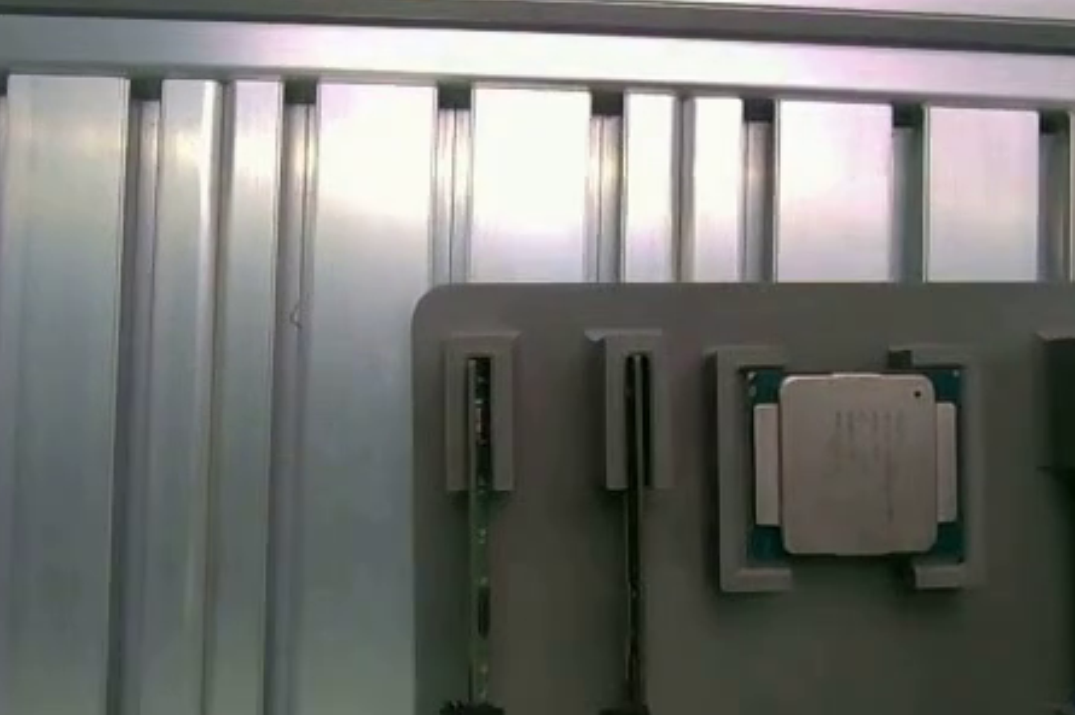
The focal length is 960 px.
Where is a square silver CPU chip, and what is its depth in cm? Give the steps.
Pixel: (858, 431)
Opposite edges: (860, 375), (860, 554)
Apparent span = 554 − 375 = 179 px
Actual span ≈ 4.2 cm
Distance from the camera = focal length × actual span / apparent span = 960 × 4.2 / 179 = 22.5 cm
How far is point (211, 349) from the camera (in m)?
0.243
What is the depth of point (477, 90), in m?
0.247
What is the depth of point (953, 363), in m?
0.229
